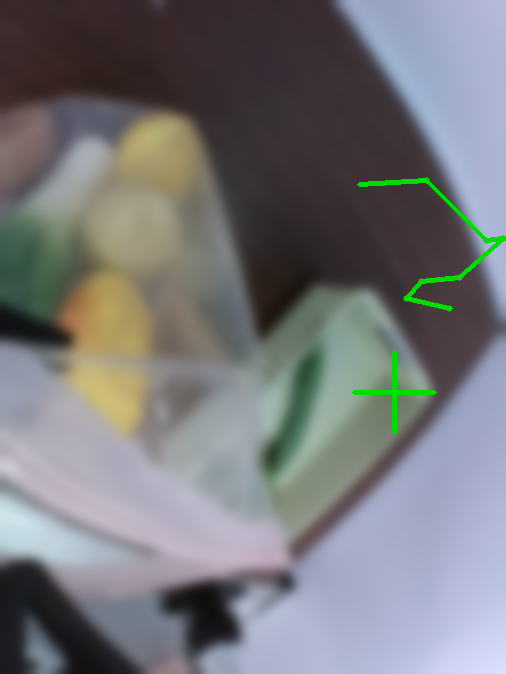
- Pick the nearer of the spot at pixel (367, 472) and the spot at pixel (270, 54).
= spot at pixel (270, 54)
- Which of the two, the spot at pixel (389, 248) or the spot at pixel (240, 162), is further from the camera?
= spot at pixel (389, 248)
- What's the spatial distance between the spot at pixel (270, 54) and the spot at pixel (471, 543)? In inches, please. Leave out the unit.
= 29
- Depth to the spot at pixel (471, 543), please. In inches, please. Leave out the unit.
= 18
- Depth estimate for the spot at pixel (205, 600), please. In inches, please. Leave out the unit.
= 19
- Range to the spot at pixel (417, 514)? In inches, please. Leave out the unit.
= 22
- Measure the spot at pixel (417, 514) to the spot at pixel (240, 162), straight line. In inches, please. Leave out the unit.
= 25
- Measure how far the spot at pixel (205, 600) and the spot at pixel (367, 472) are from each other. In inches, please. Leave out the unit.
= 14
